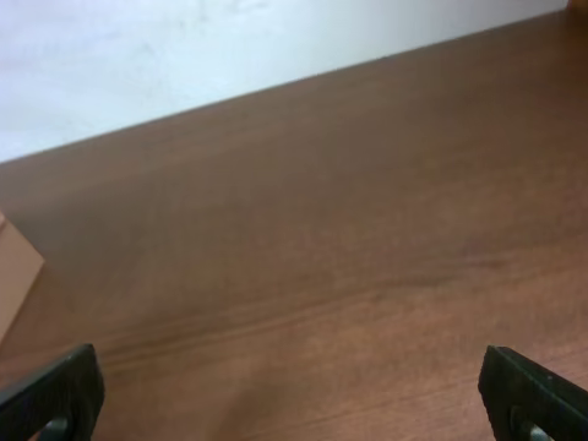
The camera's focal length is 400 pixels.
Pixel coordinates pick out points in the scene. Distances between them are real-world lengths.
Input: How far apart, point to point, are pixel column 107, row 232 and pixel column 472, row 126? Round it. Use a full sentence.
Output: As the crow flies, pixel column 107, row 232 to pixel column 472, row 126 is 0.41 metres.
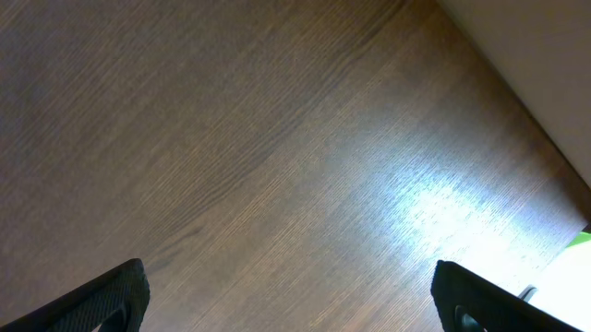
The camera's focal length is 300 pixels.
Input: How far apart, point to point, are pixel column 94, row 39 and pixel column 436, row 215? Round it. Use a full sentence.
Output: As the crow flies, pixel column 94, row 39 to pixel column 436, row 215 is 0.43 metres.
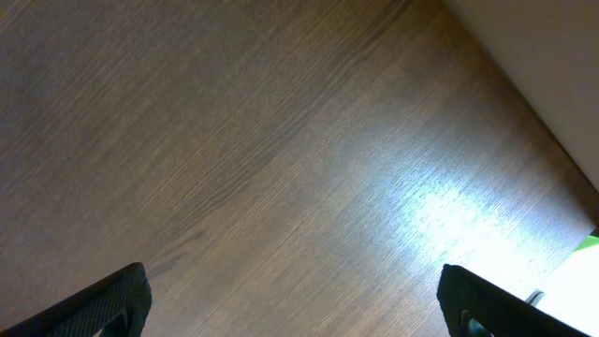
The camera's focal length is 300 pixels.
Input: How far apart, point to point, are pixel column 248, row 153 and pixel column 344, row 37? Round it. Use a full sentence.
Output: As the crow flies, pixel column 248, row 153 to pixel column 344, row 37 is 0.16 metres.
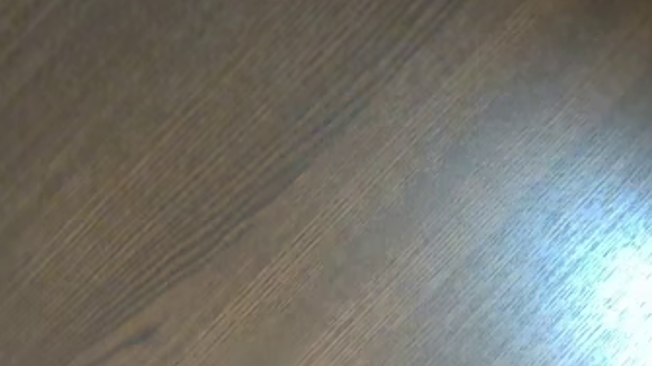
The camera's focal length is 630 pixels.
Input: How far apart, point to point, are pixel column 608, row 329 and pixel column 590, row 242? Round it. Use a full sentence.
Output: As the crow flies, pixel column 608, row 329 to pixel column 590, row 242 is 0.05 metres.
